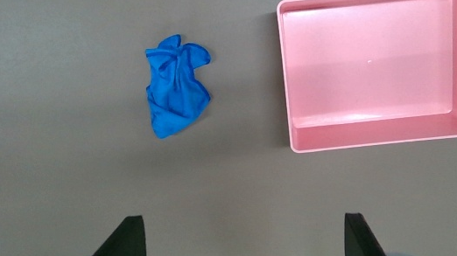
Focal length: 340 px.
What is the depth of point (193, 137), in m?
0.65
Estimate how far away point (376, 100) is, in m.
0.62
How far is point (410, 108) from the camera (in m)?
0.63
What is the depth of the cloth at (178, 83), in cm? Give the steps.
True size ≈ 17.4 cm
Opposite edges: (177, 35), (179, 130)
Apparent size = sqrt((179 - 177)^2 + (130 - 35)^2) = 95 px
Depth = focal length * true size / apparent size = 340 * 17.4 / 95 = 62.3 cm
